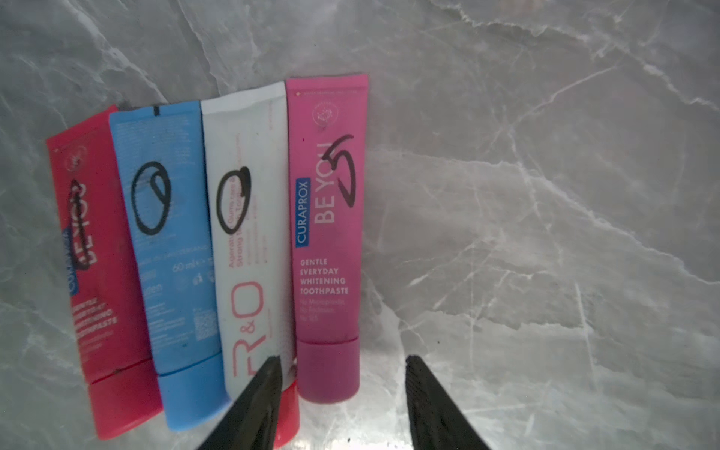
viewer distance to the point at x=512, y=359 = 13cm.
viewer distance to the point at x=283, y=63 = 15cm.
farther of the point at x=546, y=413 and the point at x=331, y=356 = The point at x=546, y=413.
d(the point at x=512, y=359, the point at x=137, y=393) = 18cm.
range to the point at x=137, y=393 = 11cm.
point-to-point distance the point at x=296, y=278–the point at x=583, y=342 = 15cm.
